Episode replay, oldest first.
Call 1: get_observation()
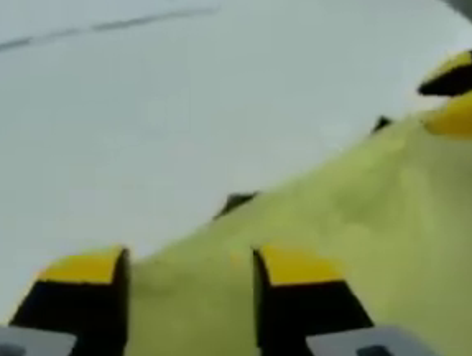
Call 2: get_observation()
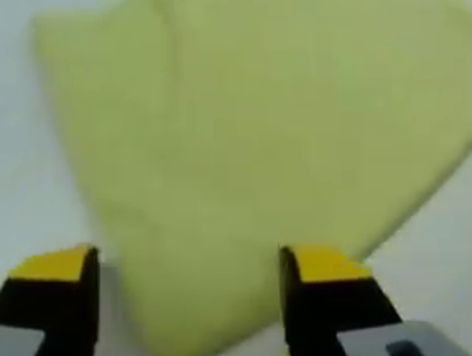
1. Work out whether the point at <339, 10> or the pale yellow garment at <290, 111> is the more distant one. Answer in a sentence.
For the point at <339, 10> versus the pale yellow garment at <290, 111>, the deeper object is the point at <339, 10>.
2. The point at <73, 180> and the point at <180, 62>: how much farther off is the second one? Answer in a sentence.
Subtracting the depth of the point at <73, 180> from that of the point at <180, 62> gives 3.1cm.
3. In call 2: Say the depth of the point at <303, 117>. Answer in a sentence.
Along the camera's viewing axis, the point at <303, 117> is 16.9cm out.
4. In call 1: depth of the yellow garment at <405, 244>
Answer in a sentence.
The yellow garment at <405, 244> has a depth from the camera of 16.5cm.
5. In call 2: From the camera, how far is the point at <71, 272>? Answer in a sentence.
Along the camera's viewing axis, the point at <71, 272> is 9.2cm out.
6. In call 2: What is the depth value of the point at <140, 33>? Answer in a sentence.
Seen from the camera, the point at <140, 33> lies at a depth of 18.3cm.
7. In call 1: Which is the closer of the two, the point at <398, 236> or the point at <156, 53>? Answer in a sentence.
Depth-wise, of the point at <398, 236> and the point at <156, 53>, the nearer is the point at <398, 236>.
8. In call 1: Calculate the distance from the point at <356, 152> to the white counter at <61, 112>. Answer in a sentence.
Taking depth into account, the point at <356, 152> and the white counter at <61, 112> are 16.7cm apart.
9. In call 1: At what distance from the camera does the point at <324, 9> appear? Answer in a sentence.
The distance from the camera to the point at <324, 9> comes out to 32.6cm.
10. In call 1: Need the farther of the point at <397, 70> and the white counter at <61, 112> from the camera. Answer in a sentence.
Seen from the camera, of the point at <397, 70> and the white counter at <61, 112> the further one is the point at <397, 70>.
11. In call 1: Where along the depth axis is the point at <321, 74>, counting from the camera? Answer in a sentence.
The distance from the camera to the point at <321, 74> is 24.9cm.
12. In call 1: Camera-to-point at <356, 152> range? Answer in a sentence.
The camera sees the point at <356, 152> at a depth of 19.0cm.
